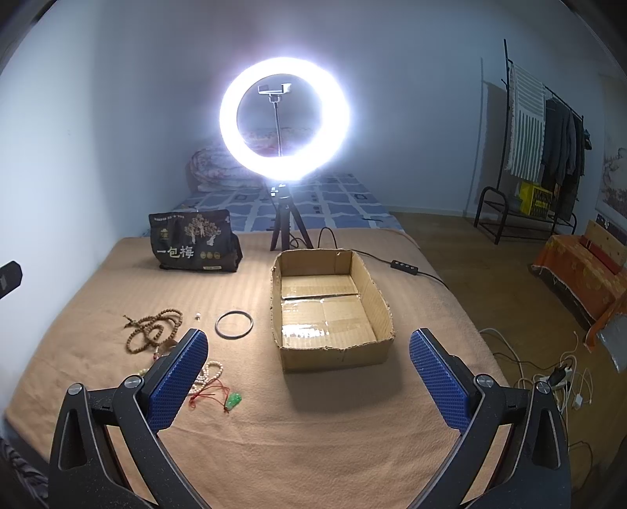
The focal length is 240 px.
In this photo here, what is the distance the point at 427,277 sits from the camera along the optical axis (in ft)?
1.740

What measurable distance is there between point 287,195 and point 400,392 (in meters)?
0.440

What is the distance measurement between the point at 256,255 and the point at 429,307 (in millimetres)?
436

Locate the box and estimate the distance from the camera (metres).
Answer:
(329, 309), 0.438 metres

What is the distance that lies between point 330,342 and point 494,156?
2.312 m

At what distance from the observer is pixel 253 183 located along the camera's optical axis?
123.3cm

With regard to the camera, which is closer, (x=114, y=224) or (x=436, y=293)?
(x=436, y=293)

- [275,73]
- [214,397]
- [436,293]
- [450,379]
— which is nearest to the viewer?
[450,379]

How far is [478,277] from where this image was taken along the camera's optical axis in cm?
109.1

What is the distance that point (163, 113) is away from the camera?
0.816 meters

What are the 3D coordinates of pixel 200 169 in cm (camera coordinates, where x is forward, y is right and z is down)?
(114.3, -58.7, -48.8)

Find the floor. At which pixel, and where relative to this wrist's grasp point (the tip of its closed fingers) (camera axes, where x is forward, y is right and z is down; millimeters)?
[462,277], offset (966, 819, 59)

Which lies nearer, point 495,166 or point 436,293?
point 436,293

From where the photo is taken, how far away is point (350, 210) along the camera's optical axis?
0.961 m

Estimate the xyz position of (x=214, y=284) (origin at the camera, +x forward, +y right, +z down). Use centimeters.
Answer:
(50.8, -21.1, 5.5)

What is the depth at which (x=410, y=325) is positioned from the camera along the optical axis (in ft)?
1.320

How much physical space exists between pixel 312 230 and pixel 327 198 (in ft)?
1.310

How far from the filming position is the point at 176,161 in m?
1.038

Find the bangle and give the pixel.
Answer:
(234, 323)

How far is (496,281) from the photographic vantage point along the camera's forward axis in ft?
3.441
